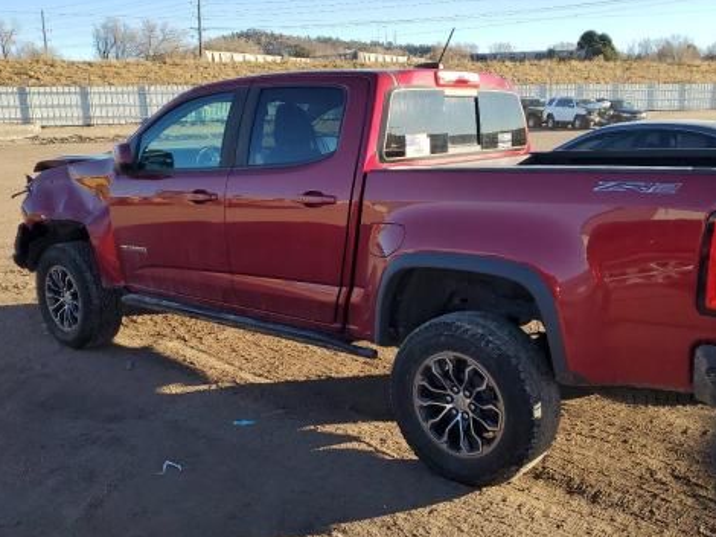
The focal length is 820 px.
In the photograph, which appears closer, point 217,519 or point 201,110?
point 217,519

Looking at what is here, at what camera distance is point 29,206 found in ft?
21.6

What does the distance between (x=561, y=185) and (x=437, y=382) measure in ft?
3.81

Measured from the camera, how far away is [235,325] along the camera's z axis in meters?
5.16

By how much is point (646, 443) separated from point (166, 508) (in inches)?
102

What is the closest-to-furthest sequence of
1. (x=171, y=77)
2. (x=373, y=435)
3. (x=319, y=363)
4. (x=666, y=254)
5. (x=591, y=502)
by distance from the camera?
(x=666, y=254) < (x=591, y=502) < (x=373, y=435) < (x=319, y=363) < (x=171, y=77)

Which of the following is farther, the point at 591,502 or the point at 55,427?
the point at 55,427

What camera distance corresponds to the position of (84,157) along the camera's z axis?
6346 millimetres

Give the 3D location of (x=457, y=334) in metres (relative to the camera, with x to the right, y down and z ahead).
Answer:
(0.47, 0.31, 3.85)

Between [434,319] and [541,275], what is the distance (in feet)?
2.14

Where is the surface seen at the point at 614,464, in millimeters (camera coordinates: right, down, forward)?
(1337, 1019, 4178)

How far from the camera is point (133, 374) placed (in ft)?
19.0

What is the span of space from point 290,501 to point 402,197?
62.5 inches

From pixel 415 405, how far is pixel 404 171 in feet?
3.87

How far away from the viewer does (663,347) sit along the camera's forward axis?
332 cm

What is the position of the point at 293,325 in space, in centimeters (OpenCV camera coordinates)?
(-38, 34, 487)

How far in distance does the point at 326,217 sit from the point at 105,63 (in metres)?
60.8

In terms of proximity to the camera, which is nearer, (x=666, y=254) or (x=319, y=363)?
(x=666, y=254)

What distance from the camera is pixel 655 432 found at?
15.1 ft

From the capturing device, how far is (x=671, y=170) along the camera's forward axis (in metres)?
3.23

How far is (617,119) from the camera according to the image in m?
41.0

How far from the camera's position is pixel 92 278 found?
617cm

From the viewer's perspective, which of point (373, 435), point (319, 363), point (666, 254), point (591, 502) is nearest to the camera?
point (666, 254)
